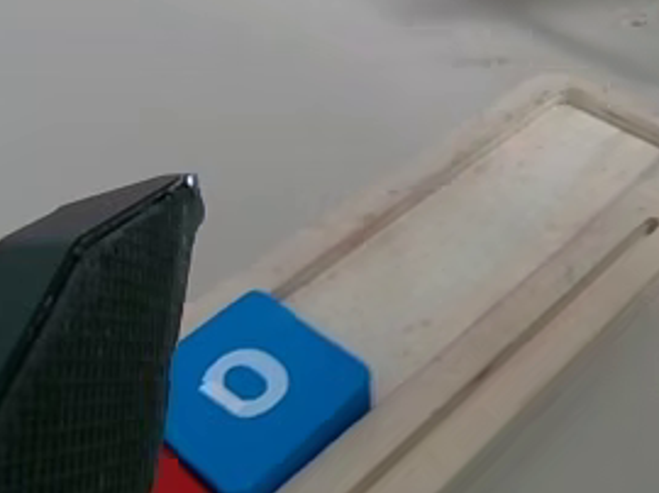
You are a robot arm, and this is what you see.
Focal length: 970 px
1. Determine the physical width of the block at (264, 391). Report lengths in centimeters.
Something like 3 centimetres.
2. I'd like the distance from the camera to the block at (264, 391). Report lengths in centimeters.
It's about 16 centimetres away.
